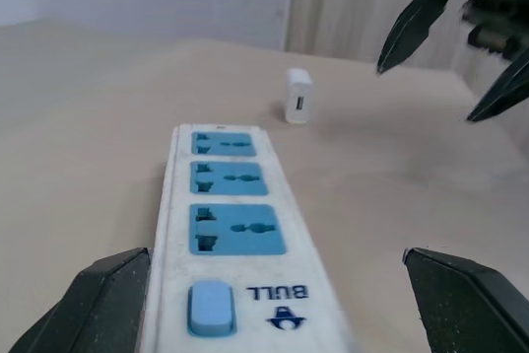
**Question:** Before I do anything, I need to know how wide the blue switch at (212, 310) is.
**Answer:** 1.2cm.

**Question:** Give me the range from the camera to the white charger at (299, 81).
[A] 98.2cm [B] 56.0cm [C] 31.9cm [D] 18.2cm
**Answer:** [C] 31.9cm

**Question:** Estimate the white charger at (299, 81)'s real width, not how big it looks in the image.
**Answer:** 2.0cm.

**Question:** From the camera, how far is the power strip at (246, 339)?
[A] 10.2cm [B] 2.2cm [C] 4.8cm [D] 1.0cm
**Answer:** [A] 10.2cm

**Question:** At what distance from the camera does the blue switch at (212, 310) appear?
[A] 15.1cm [B] 10.6cm [C] 7.5cm
**Answer:** [B] 10.6cm

